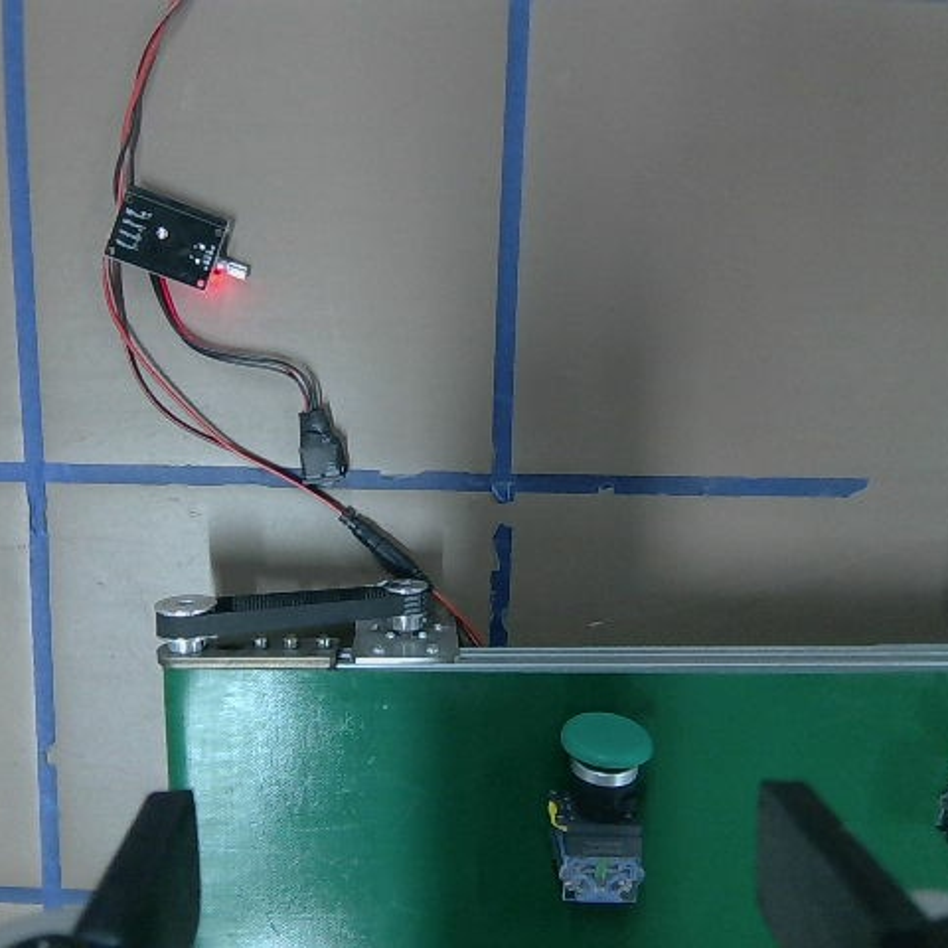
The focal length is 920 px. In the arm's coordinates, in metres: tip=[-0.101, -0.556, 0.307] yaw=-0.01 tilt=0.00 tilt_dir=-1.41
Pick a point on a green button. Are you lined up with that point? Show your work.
Green button: at (597, 739)
Spot straight below the gripper: (426, 518)
Gap right in the image ≈ 0.071 m
Gap up in the image ≈ -0.087 m
Image right, in the arm's axes = (cos(yaw), sin(yaw)) = (cos(-0.01), sin(-0.01)) = (1.000, -0.010)
Image up, in the arm's axes = (-sin(yaw), cos(yaw)) = (0.010, 1.000)
Move = gap right × image right + gap up × image up = 0.071 × (1.000, -0.010) + (-0.087) × (0.010, 1.000) = (0.070, -0.088) m
Goal = tip + move = (-0.101, -0.556) + (0.070, -0.088) = (-0.031, -0.644) m
Distance to move = √(0.070² + (-0.088)²) = 0.112 m
Lined up (within 0.02 m)? 0.112 ≥ 0.02, so no
